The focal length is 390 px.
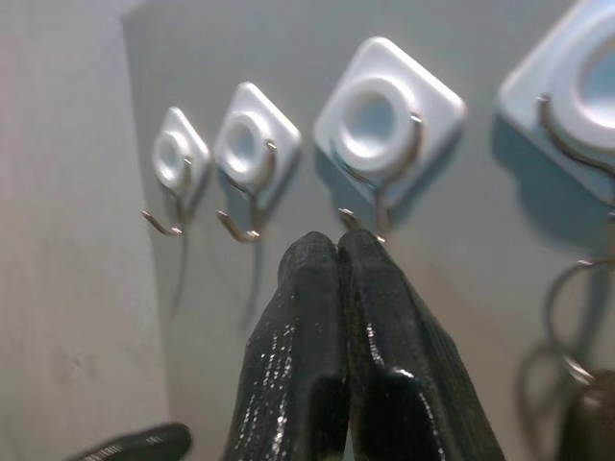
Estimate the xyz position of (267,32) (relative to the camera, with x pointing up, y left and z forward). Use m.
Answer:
(0.071, 0.015, 0.142)

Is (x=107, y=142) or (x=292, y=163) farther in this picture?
(x=107, y=142)

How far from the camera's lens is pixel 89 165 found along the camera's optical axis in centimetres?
28.6

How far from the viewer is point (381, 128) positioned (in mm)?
114

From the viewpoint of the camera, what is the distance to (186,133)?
0.186 meters

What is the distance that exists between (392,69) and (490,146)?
35mm

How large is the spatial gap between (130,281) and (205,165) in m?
0.128

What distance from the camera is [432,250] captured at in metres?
0.110

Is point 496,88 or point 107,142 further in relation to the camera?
point 107,142

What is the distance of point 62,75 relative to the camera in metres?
0.301

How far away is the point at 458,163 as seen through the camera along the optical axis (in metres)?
0.103

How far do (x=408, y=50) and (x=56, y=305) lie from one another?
437 mm

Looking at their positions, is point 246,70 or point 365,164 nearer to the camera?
point 365,164

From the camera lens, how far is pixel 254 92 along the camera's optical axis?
147mm

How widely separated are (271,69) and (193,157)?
6.5cm

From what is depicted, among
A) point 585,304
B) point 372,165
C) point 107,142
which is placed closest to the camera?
point 585,304

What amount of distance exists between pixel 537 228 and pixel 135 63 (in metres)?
0.216

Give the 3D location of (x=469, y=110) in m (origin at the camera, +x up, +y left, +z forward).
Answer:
(0.029, -0.041, 0.099)

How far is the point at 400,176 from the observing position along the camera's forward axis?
0.371 ft

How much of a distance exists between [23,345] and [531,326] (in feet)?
2.083

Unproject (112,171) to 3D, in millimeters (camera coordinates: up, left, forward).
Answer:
(36, 132, 258)

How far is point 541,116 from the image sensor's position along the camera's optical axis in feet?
0.285

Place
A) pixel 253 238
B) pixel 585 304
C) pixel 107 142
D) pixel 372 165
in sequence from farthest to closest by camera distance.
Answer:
pixel 107 142 > pixel 253 238 > pixel 372 165 > pixel 585 304
